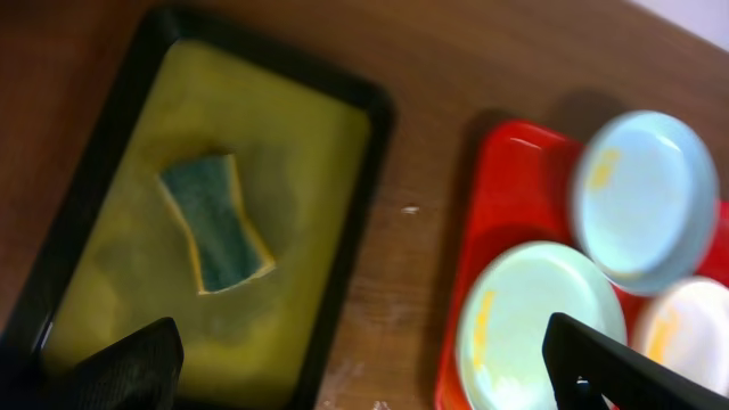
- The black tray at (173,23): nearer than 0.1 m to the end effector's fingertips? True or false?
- False
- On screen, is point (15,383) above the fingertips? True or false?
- False
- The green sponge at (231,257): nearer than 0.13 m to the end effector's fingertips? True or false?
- False
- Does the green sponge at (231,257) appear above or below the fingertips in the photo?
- Above
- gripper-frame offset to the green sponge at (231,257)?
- Left 0.090 m, down 0.071 m, forward 0.140 m
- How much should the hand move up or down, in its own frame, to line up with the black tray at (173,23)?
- Up 0.074 m
